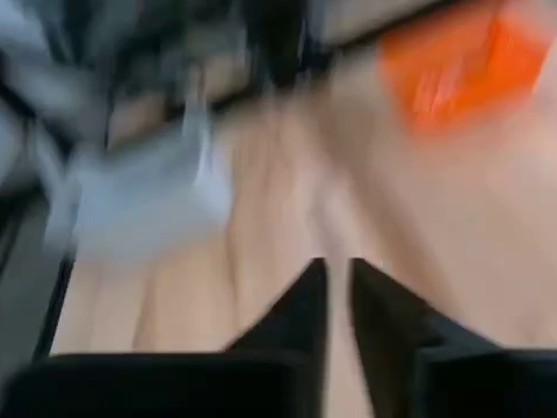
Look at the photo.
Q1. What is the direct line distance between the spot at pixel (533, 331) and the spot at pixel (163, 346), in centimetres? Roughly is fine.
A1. ~31 cm

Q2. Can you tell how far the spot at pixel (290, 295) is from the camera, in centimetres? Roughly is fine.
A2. ~8 cm

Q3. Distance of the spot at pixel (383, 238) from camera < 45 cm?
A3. yep

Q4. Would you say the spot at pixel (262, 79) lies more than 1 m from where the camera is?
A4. nope

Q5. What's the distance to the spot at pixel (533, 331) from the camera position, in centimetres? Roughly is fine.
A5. ~24 cm

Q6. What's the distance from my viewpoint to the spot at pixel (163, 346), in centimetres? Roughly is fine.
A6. ~36 cm

